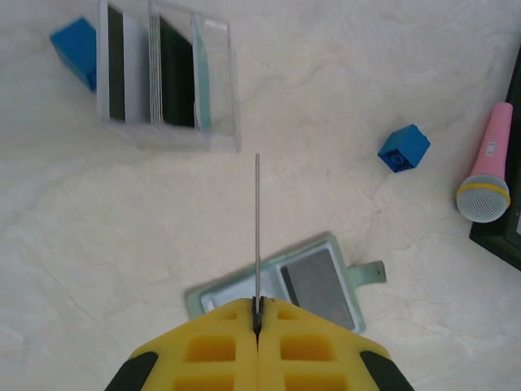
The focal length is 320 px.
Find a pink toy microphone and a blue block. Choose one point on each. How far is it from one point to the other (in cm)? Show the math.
Pink toy microphone: at (482, 195), depth ≈ 35.5 cm
Blue block: at (405, 146), depth ≈ 33.8 cm
Offset across the image ≈ 10.9 cm
Depth offset = 35.5 - 33.8 = 1.7 cm
Distance = √(offset across the image² + depth offset²) = √(10.9² + 1.7²) = 11.0 cm
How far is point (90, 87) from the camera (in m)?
0.27
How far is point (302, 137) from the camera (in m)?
0.34
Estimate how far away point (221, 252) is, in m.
0.29
